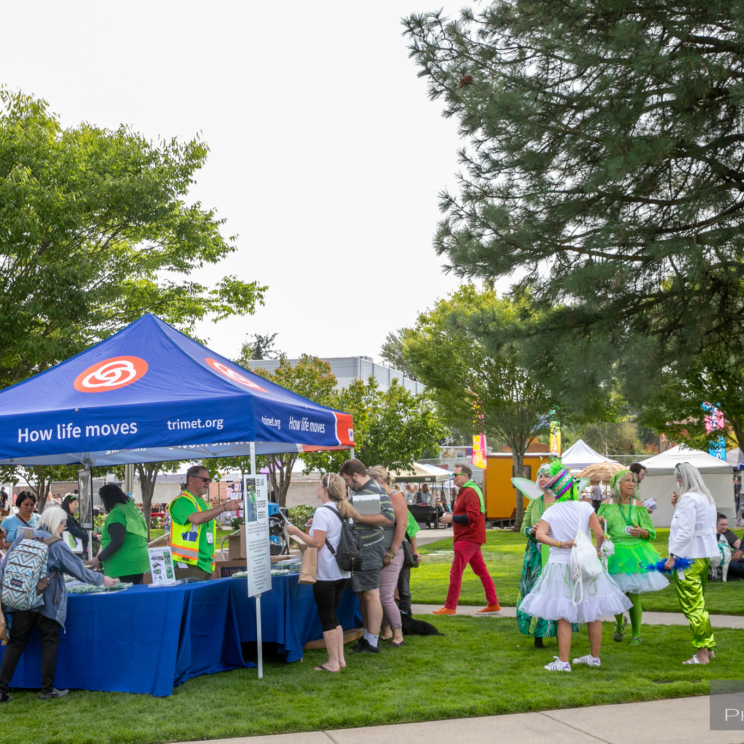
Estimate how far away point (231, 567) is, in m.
8.547
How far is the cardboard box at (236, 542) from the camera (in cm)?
868.0
